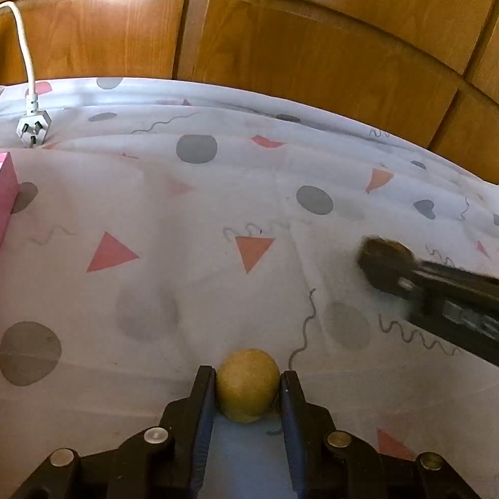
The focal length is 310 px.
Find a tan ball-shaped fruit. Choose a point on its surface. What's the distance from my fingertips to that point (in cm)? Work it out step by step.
Where the fingertips would meet: pixel (244, 376), depth: about 13.1 cm
Tan ball-shaped fruit: pixel (249, 373), depth: about 10.7 cm
Ahead = object depth - fingertip depth = 10.7 - 13.1 = -2.4 cm
Right of the fingertips: about 0.2 cm
Down from the fingertips: about -0.7 cm
Distance = sqrt(ahead^2 + right^2 + down^2) = sqrt((-2.4)^2 + 0.2^2 + (-0.7)^2) = 2.5 cm
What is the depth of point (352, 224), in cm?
22.6
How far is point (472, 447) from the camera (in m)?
0.125
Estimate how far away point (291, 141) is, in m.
0.287
